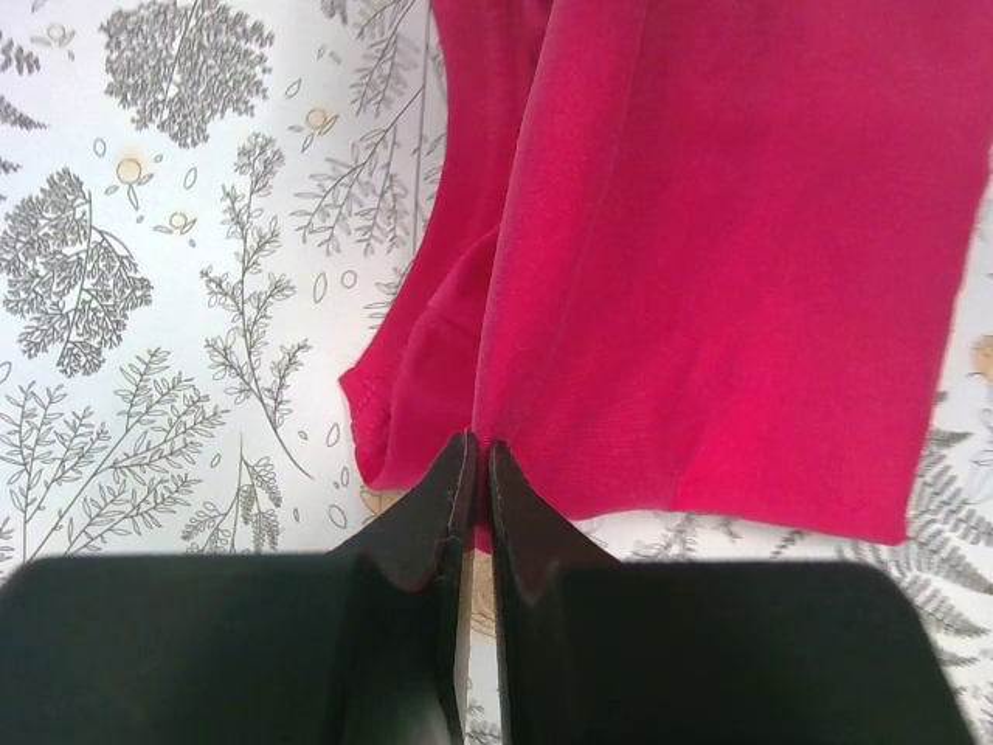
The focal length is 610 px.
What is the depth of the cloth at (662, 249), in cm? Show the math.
Physical size ≈ 19.9 cm
Opposite edges: (428, 231), (960, 274)
Apparent size = √((960 - 428)² + (274 - 231)²) = 534 px
Depth = focal length × physical size / apparent size = 610 × 19.9 / 534 = 22.7 cm
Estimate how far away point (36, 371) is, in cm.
22.2
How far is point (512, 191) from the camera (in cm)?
14.8
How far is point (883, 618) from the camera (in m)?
0.031
